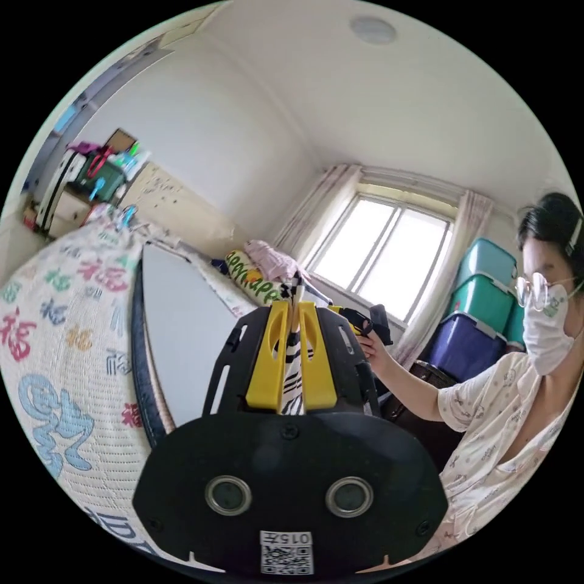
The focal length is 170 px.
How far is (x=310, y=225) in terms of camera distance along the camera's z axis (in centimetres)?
269.1

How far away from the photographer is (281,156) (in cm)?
250.5

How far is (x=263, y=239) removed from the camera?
3149mm

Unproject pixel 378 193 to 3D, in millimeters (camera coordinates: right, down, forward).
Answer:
(1550, -1890, 2541)

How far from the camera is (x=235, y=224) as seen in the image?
265.0 centimetres

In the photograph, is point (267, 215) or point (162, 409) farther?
point (267, 215)

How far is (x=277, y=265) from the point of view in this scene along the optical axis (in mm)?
2009

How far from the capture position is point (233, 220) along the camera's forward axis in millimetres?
2621

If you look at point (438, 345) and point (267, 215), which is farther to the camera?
point (267, 215)

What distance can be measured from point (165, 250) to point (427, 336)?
2.735 m

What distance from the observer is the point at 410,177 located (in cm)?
198.3

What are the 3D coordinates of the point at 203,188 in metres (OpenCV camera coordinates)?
(-1.336, -1.618, 2.026)

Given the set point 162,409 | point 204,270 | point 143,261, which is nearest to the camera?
point 162,409

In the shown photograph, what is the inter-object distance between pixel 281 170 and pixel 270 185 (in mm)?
389

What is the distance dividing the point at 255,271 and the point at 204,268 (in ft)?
2.101

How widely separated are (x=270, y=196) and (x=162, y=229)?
1.972 m

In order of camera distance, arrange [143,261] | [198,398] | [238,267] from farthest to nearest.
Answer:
[238,267], [143,261], [198,398]

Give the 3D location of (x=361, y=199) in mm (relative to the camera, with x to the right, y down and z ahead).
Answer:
(1296, -1875, 2811)

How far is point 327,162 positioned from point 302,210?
1.377m

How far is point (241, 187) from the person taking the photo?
7.925 ft

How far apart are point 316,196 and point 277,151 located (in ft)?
3.692

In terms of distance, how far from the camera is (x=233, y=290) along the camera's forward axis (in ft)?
5.987

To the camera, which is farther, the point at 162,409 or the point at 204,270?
the point at 204,270
